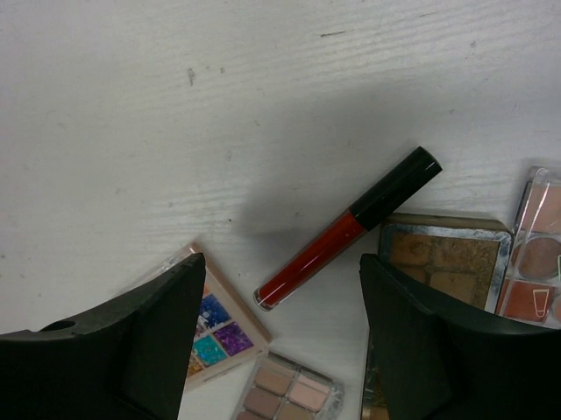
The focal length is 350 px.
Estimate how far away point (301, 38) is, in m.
0.137
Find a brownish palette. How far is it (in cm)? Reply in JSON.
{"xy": [446, 257], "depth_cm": 14.6}
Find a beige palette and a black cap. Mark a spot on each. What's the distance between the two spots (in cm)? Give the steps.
Beige palette: at (289, 392), depth: about 19.0 cm
Black cap: at (399, 187), depth: about 13.7 cm
Offset across the image: about 11.8 cm
Depth offset = 19.0 - 13.7 = 5.3 cm
Straight-line distance = sqrt(offset across the image^2 + depth offset^2) = sqrt(11.8^2 + 5.3^2) = 12.9 cm
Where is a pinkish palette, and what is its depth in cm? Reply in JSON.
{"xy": [536, 263], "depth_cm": 14.0}
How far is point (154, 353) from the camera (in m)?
0.093
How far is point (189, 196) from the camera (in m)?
0.169
